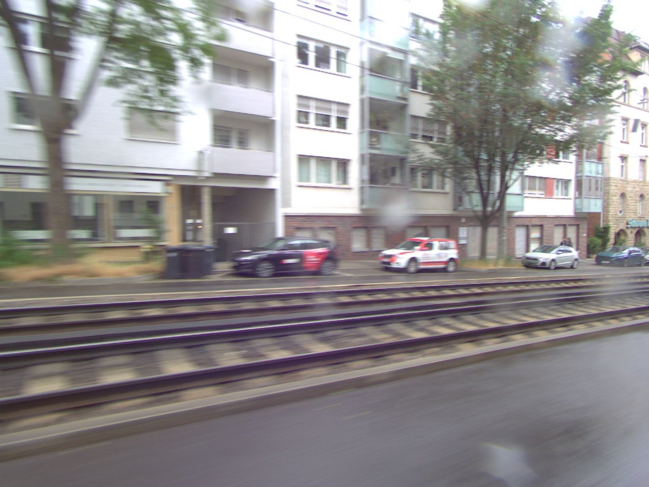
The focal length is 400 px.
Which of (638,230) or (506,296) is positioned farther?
(638,230)

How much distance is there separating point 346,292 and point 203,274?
570 cm

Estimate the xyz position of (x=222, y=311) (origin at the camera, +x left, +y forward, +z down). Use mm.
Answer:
(1879, 7338, 1212)

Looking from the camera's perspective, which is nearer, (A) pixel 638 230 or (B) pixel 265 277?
(B) pixel 265 277

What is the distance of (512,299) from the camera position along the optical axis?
9.60 meters

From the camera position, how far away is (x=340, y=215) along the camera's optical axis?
2169cm

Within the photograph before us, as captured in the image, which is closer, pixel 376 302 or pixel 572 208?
pixel 376 302

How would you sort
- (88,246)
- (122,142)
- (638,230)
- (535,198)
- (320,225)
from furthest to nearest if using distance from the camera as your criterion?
(638,230) > (535,198) > (320,225) > (122,142) > (88,246)

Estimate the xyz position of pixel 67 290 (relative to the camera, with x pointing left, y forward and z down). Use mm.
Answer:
(6281, 9660, 1096)

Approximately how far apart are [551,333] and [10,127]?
17.2 m

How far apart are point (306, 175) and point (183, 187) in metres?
6.83

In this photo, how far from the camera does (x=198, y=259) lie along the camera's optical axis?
526 inches

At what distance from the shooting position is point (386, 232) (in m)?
23.5

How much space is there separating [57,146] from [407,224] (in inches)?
727

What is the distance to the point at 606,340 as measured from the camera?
6.50 metres

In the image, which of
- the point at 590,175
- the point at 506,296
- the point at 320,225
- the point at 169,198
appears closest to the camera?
the point at 506,296

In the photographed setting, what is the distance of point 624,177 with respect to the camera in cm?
3851

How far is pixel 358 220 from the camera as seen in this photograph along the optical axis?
22.3 metres

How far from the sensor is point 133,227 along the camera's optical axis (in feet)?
55.1

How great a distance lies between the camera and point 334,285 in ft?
36.8

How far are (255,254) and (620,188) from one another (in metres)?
39.0

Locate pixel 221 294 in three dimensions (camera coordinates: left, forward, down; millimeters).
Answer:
(2276, 8782, 1093)

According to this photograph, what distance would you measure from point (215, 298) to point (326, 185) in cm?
1331
